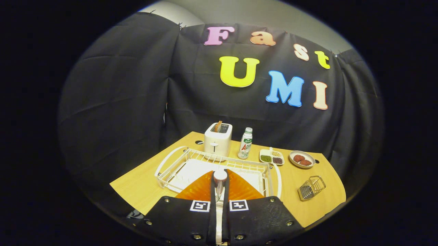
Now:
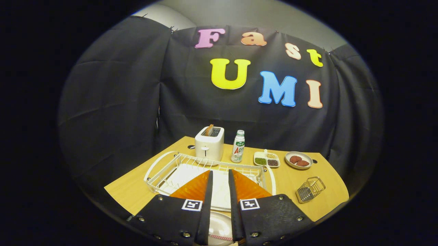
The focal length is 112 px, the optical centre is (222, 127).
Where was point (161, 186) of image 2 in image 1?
[171, 180]
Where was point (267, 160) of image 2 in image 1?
[272, 158]
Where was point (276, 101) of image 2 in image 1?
[283, 101]
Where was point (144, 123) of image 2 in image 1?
[151, 118]
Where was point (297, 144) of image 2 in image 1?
[301, 144]
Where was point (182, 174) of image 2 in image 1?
[191, 169]
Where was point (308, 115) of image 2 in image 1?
[313, 116]
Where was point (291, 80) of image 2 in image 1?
[299, 81]
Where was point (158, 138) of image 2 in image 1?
[165, 133]
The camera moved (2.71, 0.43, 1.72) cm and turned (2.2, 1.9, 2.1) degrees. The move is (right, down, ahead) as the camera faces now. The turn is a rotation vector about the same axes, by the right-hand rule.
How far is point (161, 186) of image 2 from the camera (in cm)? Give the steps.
Match in image 1: (171, 180)
Lens distortion: too large to triangulate
Depth ≈ 32.4 cm
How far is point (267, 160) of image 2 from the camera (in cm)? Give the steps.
Match in image 1: (272, 158)
Lens distortion: too large to triangulate
Depth ≈ 55.3 cm
